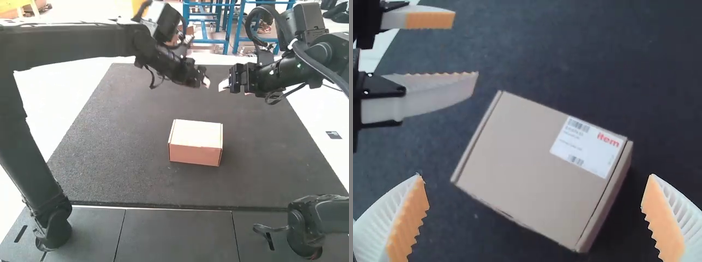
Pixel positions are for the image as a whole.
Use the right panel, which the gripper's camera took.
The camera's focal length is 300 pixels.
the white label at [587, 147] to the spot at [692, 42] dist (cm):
29
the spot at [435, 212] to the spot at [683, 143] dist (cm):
38
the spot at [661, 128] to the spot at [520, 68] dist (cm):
24
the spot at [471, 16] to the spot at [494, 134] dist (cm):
35
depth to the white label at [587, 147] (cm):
31
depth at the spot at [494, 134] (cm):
35
